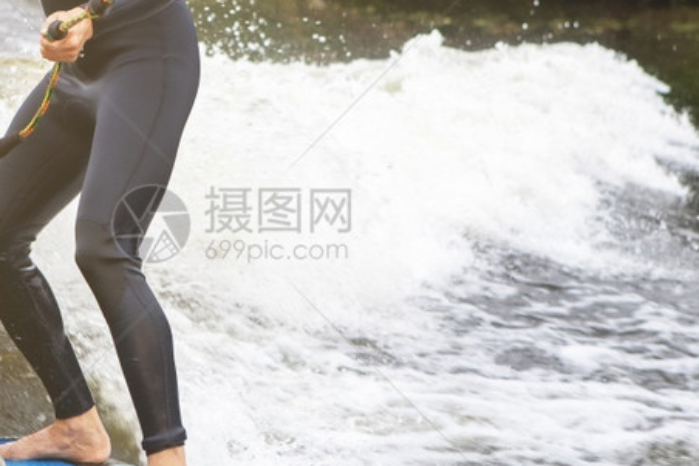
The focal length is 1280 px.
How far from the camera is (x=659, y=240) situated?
7.53m

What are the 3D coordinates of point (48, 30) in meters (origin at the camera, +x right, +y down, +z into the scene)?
(-0.65, -0.44, 2.72)

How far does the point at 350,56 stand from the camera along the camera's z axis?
1287 centimetres

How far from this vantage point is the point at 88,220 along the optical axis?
2.88m

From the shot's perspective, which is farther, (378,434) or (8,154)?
(378,434)

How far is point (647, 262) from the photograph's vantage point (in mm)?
7068

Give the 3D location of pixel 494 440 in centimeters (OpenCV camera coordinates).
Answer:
(49, 71, 446)

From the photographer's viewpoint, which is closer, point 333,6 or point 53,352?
point 53,352

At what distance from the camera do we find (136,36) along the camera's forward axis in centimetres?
300

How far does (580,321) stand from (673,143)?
491cm

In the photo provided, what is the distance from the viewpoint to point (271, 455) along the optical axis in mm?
4166

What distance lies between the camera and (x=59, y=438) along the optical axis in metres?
3.32

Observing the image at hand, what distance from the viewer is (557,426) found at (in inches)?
183

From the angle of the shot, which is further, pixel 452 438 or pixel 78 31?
pixel 452 438

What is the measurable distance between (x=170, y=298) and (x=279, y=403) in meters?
0.88

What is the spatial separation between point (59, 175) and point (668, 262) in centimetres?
464

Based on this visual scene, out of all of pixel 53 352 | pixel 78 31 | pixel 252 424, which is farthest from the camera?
pixel 252 424

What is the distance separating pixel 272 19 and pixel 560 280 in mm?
10114

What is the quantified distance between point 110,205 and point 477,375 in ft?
8.39

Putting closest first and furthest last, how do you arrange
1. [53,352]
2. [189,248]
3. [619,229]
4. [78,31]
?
[78,31], [53,352], [189,248], [619,229]

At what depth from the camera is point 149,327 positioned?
2.92m

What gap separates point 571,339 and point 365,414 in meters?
1.41

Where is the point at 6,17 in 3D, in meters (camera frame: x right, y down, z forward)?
(-4.06, -2.55, 14.91)
